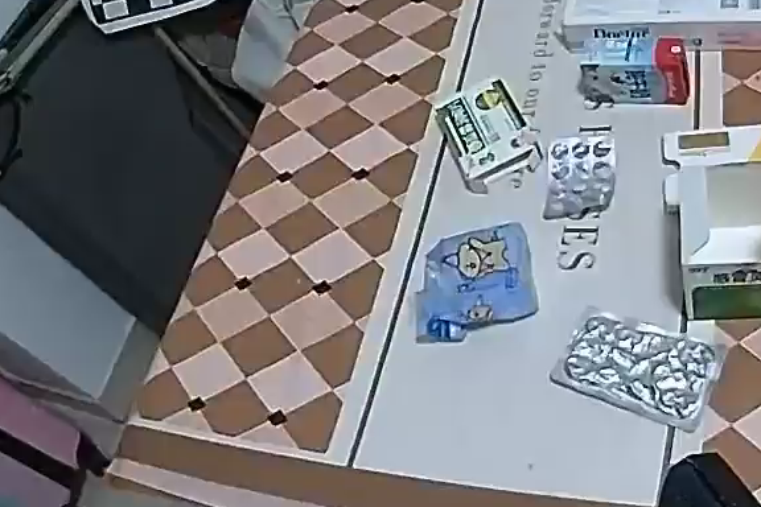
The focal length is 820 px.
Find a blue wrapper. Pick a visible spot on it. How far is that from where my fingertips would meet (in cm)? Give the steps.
Where the fingertips would meet: at (326, 450), depth ≈ 12.9 cm
Blue wrapper: at (477, 280), depth ≈ 61.8 cm
Ahead = object depth - fingertip depth = 61.8 - 12.9 = 48.9 cm
Right of the fingertips ≈ 12.0 cm
Down from the fingertips ≈ 0.6 cm
Total distance = sqrt(ahead^2 + right^2 + down^2) = sqrt(48.9^2 + 12.0^2 + 0.6^2) = 50.4 cm
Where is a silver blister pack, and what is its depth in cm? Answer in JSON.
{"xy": [636, 366], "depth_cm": 51.4}
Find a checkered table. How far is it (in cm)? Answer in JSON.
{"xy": [325, 254], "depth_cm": 71.2}
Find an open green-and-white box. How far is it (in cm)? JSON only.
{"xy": [741, 247], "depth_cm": 47.5}
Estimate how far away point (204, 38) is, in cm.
143.1
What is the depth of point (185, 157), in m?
1.487
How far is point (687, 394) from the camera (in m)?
0.482
